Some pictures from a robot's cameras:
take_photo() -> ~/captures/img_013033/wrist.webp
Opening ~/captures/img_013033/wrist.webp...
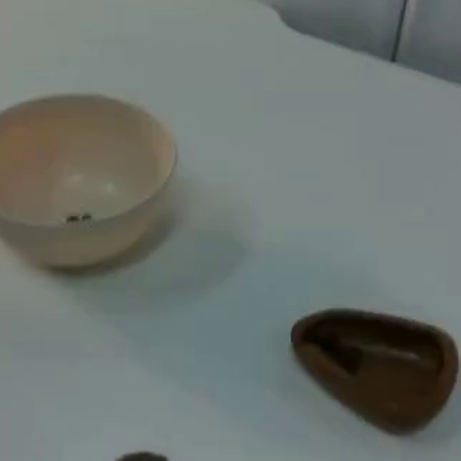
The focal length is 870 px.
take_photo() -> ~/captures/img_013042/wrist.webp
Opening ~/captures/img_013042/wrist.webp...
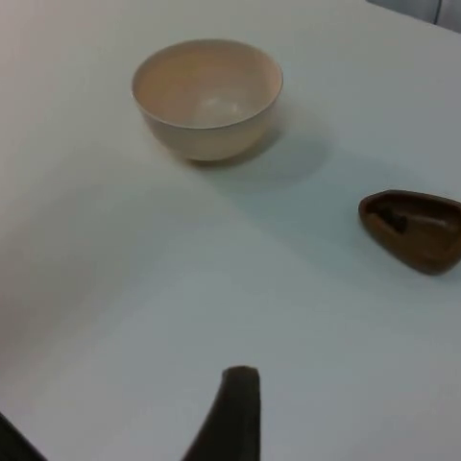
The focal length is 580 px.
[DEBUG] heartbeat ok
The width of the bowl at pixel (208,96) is 134 mm.
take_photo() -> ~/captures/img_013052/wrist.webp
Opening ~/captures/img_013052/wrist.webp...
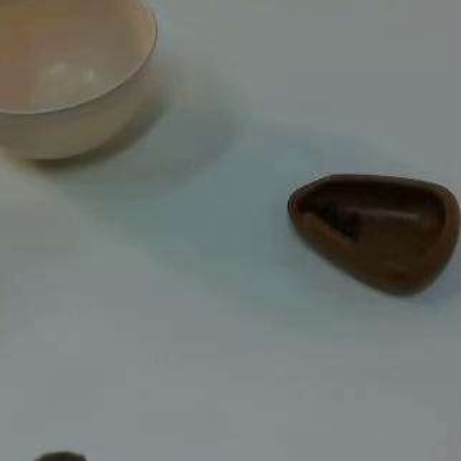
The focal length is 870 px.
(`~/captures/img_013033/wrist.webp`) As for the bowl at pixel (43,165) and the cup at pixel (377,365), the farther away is the bowl.
